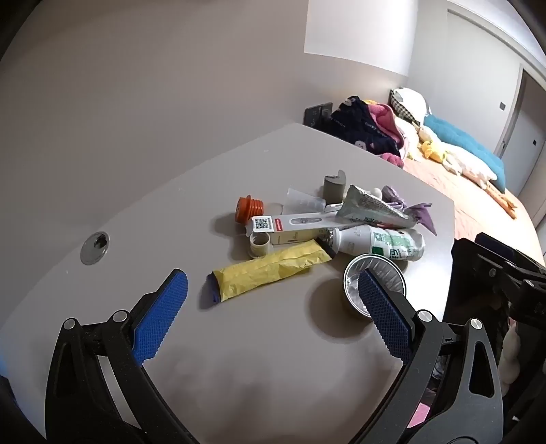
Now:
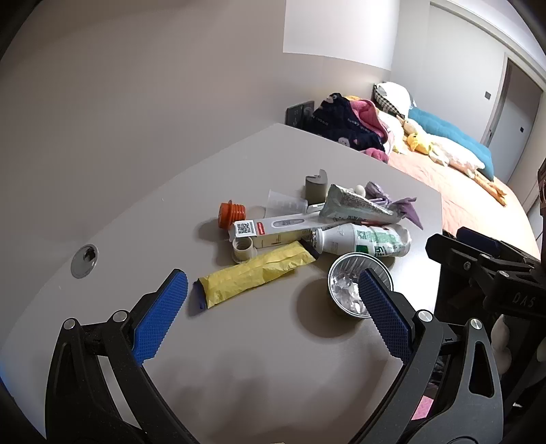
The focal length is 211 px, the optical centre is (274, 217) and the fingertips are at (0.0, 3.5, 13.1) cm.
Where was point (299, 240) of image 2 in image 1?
[315, 239]
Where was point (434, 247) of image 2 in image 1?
[460, 251]
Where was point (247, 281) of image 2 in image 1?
[262, 276]
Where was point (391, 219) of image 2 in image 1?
[406, 223]
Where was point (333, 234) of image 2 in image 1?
[349, 235]
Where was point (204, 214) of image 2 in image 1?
[221, 207]
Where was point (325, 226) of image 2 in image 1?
[342, 226]
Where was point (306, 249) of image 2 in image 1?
[323, 248]
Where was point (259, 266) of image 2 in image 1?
[275, 262]
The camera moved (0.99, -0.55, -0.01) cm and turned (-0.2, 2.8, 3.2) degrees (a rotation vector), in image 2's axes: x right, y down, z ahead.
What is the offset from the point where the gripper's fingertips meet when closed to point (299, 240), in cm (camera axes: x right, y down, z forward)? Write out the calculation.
In image 1: (315, 239)
Lens distortion: small
Corrected for the turn = (315, 239) rotated by (0.2, -2.8, -3.2) degrees = (306, 236)
Shift in x = 306 - 299 = 7 px, too small to triangulate
Depth ≈ 27.9 cm
Right of the camera ≈ 3.4 cm
Down from the camera ≈ 3.2 cm
Offset = (right, down, depth) - fingertips = (3.4, 3.2, 27.9) - (0.0, 3.5, 13.1) = (3.4, -0.3, 14.8) cm
Between the fingers? no
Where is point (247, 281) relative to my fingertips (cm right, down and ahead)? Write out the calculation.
In image 1: (262, 276)
Lens distortion: small
Corrected for the turn = (262, 276) rotated by (0.2, -2.8, -3.2) degrees = (255, 276)
Shift in x = 255 - 247 = 8 px, too small to triangulate
Depth ≈ 22.4 cm
Right of the camera ≈ -3.0 cm
Down from the camera ≈ 7.1 cm
Offset = (right, down, depth) - fingertips = (-3.0, 7.1, 22.4) - (0.0, 3.5, 13.1) = (-3.0, 3.6, 9.3) cm
Between the fingers? no
